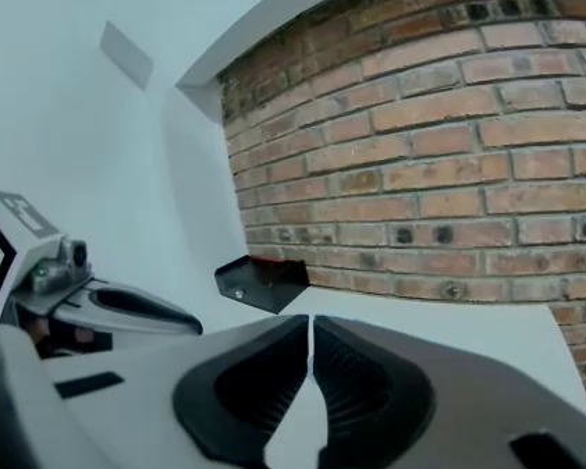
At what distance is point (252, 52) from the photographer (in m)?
0.485

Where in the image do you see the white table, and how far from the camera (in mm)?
(499,331), 243 mm

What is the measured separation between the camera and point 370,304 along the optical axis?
442 mm

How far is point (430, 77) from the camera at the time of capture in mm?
270

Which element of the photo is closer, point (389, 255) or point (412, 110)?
point (412, 110)

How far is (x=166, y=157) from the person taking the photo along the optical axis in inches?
21.03

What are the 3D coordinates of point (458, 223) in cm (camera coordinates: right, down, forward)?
(30.2, -1.6, 31.7)

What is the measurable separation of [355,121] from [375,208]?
0.612ft

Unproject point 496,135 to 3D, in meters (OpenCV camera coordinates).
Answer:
(0.338, -0.161, 0.235)

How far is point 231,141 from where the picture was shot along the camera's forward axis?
636 mm

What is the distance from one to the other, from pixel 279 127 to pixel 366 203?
0.993ft

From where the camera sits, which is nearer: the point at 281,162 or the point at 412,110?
the point at 412,110

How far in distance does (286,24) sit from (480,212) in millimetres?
634

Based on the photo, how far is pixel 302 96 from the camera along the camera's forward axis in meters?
0.440

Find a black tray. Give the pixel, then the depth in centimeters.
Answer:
[262, 283], 50.9 centimeters

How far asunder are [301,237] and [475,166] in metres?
0.427

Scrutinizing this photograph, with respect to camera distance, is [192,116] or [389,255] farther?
[192,116]

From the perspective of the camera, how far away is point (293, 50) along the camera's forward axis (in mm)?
414

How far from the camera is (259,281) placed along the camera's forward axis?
1.698 ft
